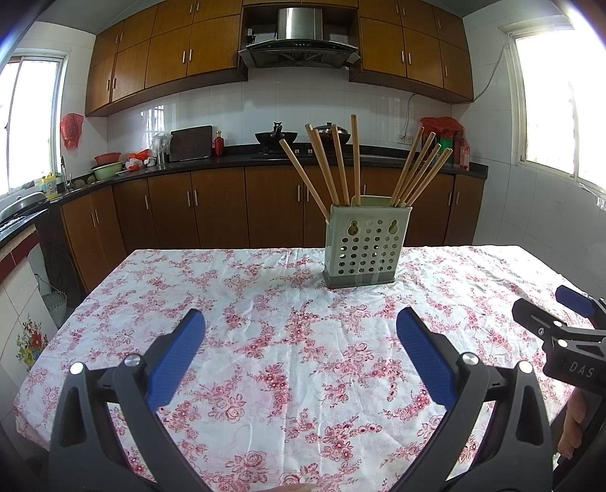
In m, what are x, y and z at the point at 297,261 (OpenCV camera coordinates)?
(-0.007, 0.028, 0.470)

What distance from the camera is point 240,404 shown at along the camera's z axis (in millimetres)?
192

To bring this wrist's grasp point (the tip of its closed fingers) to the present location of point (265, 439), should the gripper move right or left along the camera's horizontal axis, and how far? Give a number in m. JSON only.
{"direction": "left", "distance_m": 0.033}

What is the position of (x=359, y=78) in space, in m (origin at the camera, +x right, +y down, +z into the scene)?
(0.484, -1.407, 1.523)

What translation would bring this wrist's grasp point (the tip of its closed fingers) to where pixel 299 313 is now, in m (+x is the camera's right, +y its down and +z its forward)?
(-0.003, 0.061, 0.198)

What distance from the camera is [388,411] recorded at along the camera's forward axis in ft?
0.591

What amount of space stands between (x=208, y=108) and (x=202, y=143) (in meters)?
0.344

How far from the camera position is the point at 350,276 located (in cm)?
38.5

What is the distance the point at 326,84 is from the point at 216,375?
2.146 metres

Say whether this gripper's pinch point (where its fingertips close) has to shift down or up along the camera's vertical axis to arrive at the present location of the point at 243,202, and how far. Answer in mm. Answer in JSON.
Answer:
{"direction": "up", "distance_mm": 334}

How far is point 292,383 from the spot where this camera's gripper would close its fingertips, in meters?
0.144

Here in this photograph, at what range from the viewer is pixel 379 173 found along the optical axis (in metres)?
1.455

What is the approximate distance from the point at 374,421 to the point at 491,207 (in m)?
2.038

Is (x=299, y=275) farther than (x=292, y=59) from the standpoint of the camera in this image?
No

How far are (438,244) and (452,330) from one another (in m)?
1.693

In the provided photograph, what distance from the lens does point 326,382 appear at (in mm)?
222

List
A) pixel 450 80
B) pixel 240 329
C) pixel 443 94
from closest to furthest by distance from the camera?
1. pixel 240 329
2. pixel 450 80
3. pixel 443 94

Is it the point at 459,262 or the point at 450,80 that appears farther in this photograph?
the point at 450,80

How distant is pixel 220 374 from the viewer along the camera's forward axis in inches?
8.82

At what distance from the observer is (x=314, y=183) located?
1.471 meters

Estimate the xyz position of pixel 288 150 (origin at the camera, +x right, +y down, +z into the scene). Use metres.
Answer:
(-0.015, -0.117, 0.266)

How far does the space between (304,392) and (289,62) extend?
82.68 inches

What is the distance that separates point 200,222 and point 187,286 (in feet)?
4.230

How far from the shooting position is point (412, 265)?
46.0 cm

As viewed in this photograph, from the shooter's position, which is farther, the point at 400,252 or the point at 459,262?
the point at 459,262

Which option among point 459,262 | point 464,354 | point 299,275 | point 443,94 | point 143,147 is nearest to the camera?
point 464,354

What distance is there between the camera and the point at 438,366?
0.229 feet
